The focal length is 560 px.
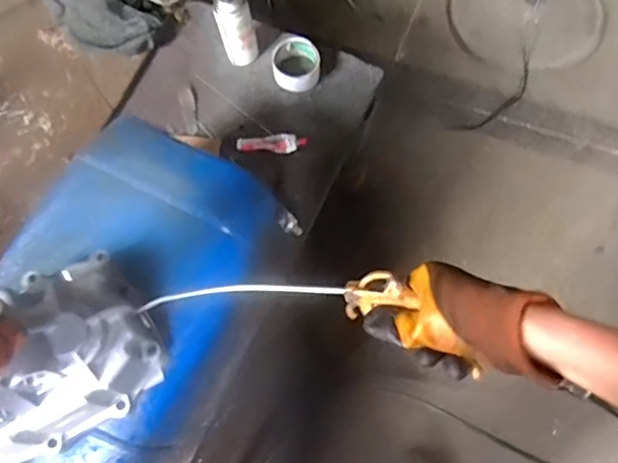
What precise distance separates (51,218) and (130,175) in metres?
0.114

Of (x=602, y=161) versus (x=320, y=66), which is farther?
(x=602, y=161)

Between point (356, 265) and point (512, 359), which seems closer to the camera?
point (512, 359)

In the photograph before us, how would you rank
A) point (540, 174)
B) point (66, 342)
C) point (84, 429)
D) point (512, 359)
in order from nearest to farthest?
point (512, 359) → point (66, 342) → point (84, 429) → point (540, 174)

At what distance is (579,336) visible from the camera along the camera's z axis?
0.371 meters

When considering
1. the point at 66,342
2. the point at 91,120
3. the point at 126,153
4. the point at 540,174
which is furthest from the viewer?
the point at 540,174

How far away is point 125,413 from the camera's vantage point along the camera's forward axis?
0.614 meters

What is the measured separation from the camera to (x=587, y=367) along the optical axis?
1.212ft

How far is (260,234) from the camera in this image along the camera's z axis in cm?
74.4

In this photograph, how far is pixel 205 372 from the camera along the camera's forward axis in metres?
0.803

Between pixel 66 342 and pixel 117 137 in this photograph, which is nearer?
pixel 66 342

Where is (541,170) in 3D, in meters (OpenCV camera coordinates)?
(0.603, -0.158, 1.456)

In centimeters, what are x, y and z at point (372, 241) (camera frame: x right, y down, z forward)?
(17.5, 2.8, 154.7)

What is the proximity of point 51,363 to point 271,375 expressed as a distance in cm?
66.0

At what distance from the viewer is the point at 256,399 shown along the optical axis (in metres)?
1.166

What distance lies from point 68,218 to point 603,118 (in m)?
1.421

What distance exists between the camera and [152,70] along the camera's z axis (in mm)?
1067

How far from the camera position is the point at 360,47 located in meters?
1.603

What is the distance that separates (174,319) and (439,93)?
1095mm

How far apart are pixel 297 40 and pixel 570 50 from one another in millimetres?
967

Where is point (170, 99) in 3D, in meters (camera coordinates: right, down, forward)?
(-0.257, -0.244, 1.038)

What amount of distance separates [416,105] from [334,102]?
0.580m

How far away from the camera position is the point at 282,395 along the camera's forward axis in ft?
3.806
